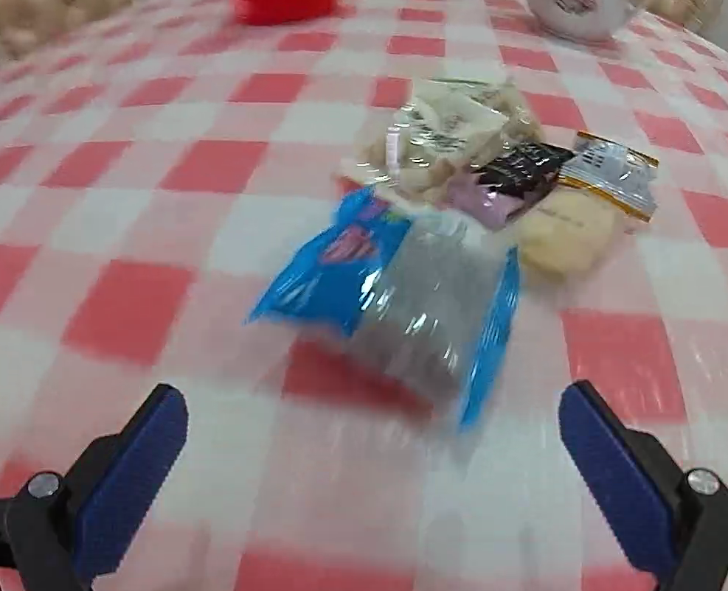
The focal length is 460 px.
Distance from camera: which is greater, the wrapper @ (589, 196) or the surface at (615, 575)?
wrapper @ (589, 196)
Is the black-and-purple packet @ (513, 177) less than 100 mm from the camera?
no
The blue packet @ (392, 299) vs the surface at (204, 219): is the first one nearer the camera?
yes
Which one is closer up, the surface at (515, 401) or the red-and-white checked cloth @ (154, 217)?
surface at (515, 401)
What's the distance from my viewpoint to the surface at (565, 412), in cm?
10.9
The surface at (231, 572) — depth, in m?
0.124
